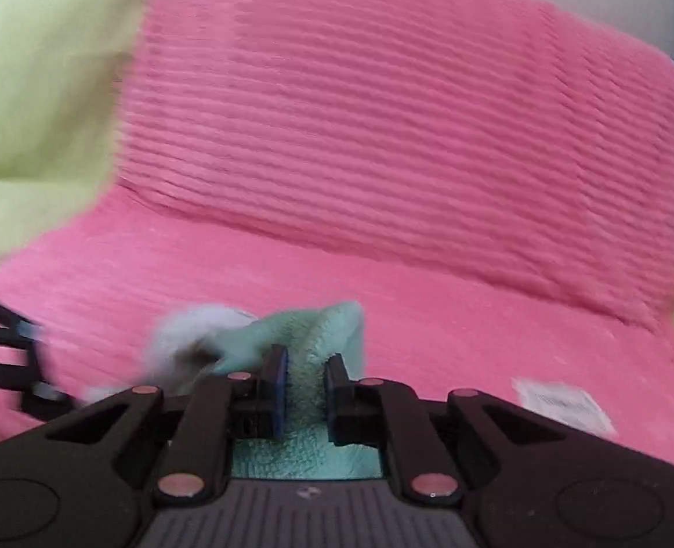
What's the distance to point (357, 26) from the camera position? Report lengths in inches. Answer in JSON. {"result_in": 18.9}
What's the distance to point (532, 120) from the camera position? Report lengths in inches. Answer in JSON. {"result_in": 19.4}
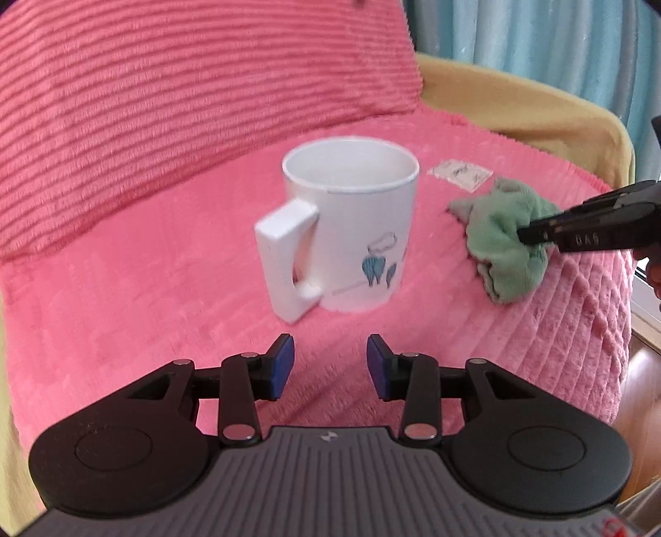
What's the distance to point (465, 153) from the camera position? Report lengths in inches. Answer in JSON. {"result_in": 17.1}
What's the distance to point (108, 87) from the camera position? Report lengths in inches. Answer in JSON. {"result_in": 9.3}
